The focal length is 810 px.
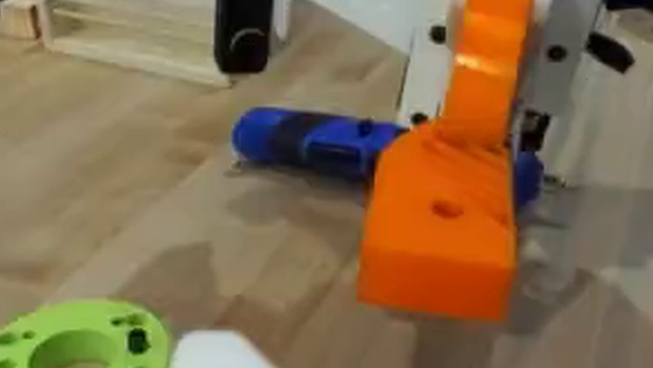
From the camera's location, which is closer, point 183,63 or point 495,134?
point 495,134

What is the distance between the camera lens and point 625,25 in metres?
0.818

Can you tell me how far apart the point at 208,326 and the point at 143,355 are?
52 mm

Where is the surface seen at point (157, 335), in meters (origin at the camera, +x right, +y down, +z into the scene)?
(-0.079, 0.072, 0.386)

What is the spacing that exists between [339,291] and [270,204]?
9.9 cm

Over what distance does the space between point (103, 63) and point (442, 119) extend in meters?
0.529

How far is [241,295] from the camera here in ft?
1.455

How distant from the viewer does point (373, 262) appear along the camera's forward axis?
0.640 feet

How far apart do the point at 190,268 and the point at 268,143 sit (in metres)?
0.117

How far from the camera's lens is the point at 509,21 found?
24.6 centimetres

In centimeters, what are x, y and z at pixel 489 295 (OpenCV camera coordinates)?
(4.0, 2.7, 19.4)

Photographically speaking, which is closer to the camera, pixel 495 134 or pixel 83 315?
pixel 495 134

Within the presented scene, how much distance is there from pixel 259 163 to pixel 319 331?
17.8cm

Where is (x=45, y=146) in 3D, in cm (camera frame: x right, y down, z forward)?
(-19.5, -2.6, 58.5)

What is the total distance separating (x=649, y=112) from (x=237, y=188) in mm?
346

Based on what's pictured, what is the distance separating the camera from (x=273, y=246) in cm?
48.3

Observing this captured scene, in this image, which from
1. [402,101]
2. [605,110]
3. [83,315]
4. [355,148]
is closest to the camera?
[402,101]

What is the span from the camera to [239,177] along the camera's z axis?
21.72 inches

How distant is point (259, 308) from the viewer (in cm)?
43.4

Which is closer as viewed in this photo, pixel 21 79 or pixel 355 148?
pixel 355 148

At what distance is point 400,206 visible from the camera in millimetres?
209

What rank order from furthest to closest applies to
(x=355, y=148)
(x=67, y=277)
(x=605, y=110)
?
(x=605, y=110)
(x=355, y=148)
(x=67, y=277)

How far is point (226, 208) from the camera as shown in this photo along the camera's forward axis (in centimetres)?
51.9
